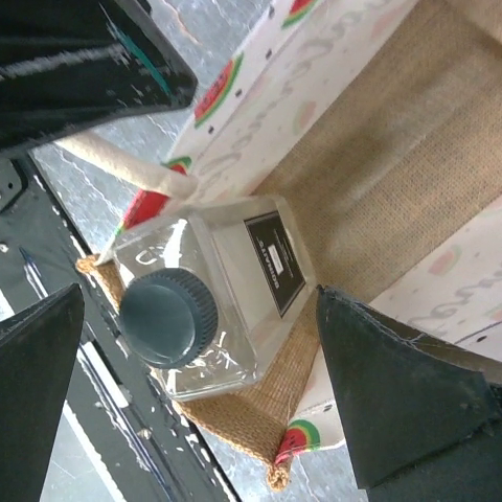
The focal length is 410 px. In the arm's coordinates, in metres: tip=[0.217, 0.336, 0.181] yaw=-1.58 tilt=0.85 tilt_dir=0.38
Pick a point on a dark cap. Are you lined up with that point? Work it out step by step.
Dark cap: pixel (168, 316)
Spot straight below the gripper: (197, 298)
Error right in the picture ≈ -0.006 m
Error up in the picture ≈ -0.004 m
Picture right, in the arm's axes = (cos(yaw), sin(yaw)) = (cos(-1.58), sin(-1.58)) = (-0.009, -1.000)
Picture up, in the arm's axes = (-sin(yaw), cos(yaw)) = (1.000, -0.009)
Move = error right × picture right + error up × picture up = -0.006 × (-0.009, -1.000) + (-0.004) × (1.000, -0.009) = (-0.004, 0.006) m
Goal = tip + move = (0.217, 0.336) + (-0.004, 0.006) = (0.213, 0.342) m
Length of the move = √((-0.004)² + 0.006²) = 0.007 m
Lined up (within 0.02 m)? 0.007 < 0.02, so yes
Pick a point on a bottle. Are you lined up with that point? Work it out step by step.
Bottle: pixel (218, 276)
Spot straight below the gripper: (197, 298)
Error right in the picture ≈ 0.006 m
Error up in the picture ≈ 0.008 m
Picture right, in the arm's axes = (cos(yaw), sin(yaw)) = (cos(-1.58), sin(-1.58)) = (-0.009, -1.000)
Picture up, in the arm's axes = (-sin(yaw), cos(yaw)) = (1.000, -0.009)
Move = error right × picture right + error up × picture up = 0.006 × (-0.009, -1.000) + 0.008 × (1.000, -0.009) = (0.008, -0.006) m
Goal = tip + move = (0.217, 0.336) + (0.008, -0.006) = (0.225, 0.330) m
Length of the move = √(0.008² + (-0.006)²) = 0.010 m
Lined up (within 0.02 m)? 0.010 < 0.02, so yes
